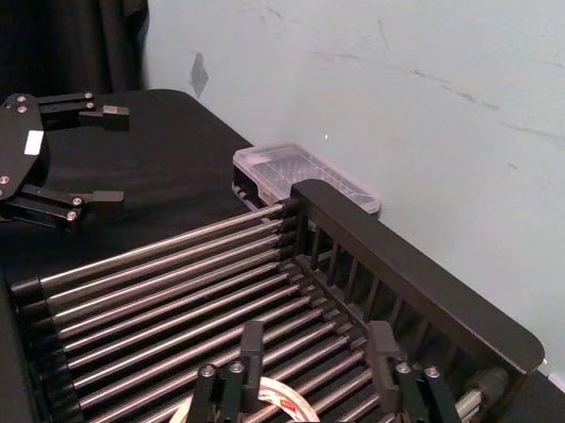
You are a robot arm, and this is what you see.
Need to know the nearer one: the spot at x=350, y=30 or the spot at x=202, y=90.
Answer:
I'd say the spot at x=350, y=30.
Say the depth of the white tape @ x=284, y=406. Answer 'n/a' if you can't see it.
Answer:
Approximately 26.4 centimetres.
What's the depth to the spot at x=15, y=393?
Answer:
That's 18.8 centimetres.
